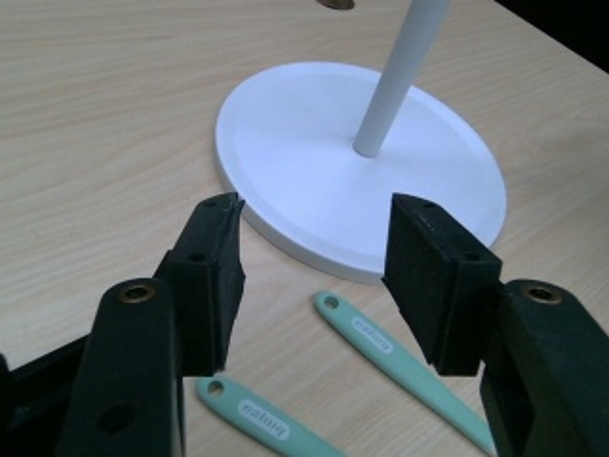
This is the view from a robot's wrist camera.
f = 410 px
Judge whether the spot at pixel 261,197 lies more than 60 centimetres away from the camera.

No.

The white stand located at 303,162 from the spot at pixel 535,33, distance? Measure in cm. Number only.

44.1

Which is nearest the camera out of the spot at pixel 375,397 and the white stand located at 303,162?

spot at pixel 375,397

